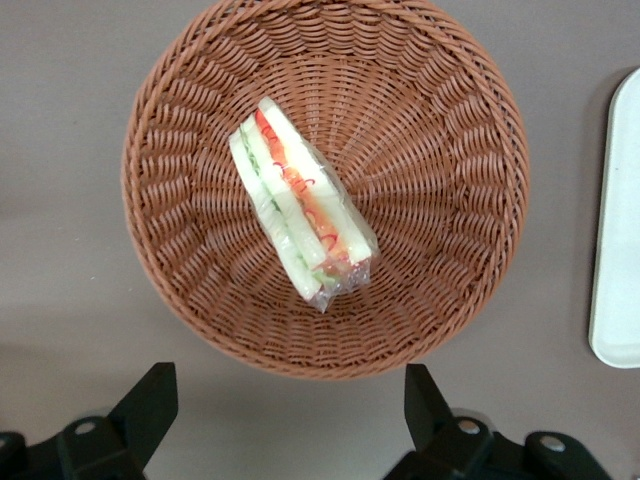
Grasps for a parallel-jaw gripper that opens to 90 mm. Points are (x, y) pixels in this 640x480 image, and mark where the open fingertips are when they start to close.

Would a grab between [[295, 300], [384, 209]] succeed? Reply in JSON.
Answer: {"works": true}

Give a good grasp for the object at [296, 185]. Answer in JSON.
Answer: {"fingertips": [[281, 274], [362, 203]]}

